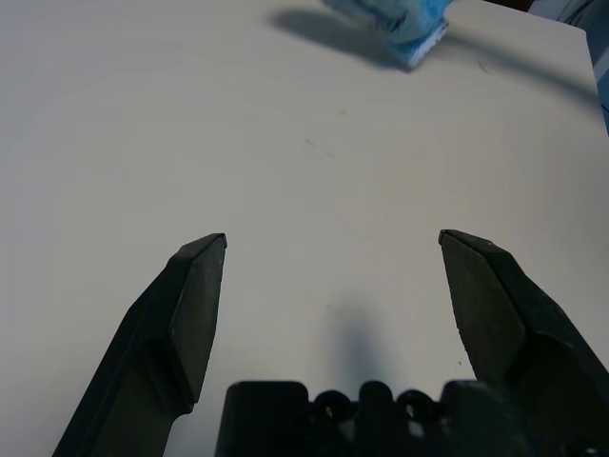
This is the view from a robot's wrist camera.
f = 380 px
**Question:** Could you estimate how far the spot at [403, 35] is from the camera (metres)?
**Answer:** 0.355 m

**Question:** How far into the scene is the spot at [91, 304], counting from the camera (metres)?
**Answer:** 0.172 m

**Question:** The spot at [210, 384] is how far from the camera (metres)?
**Answer:** 0.157 m

**Question:** Does the spot at [542, 304] sit beyond the 0.11 m mark from the camera? Answer yes or no.
**Answer:** no

**Question:** Range to the spot at [268, 389] (metres)?
**Answer:** 0.068 m

**Question:** distance camera the spot at [99, 402]
Use metres.
**Answer:** 0.066 m

**Question:** Estimate depth: the spot at [590, 408]. Use metres.
**Answer:** 0.067 m

**Question:** I want to know how far the spot at [99, 402] is from the spot at [403, 35]. Use metres.
**Answer:** 0.384 m

